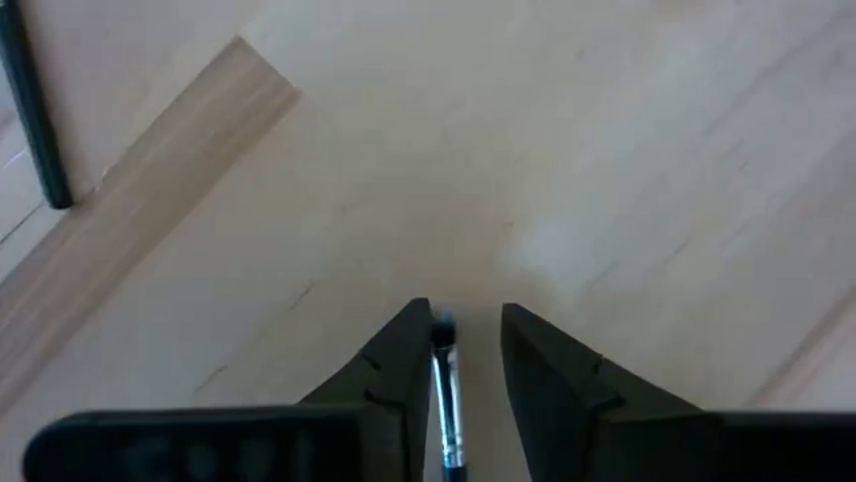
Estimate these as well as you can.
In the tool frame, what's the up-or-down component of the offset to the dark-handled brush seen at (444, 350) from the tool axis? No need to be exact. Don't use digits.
down by one centimetre

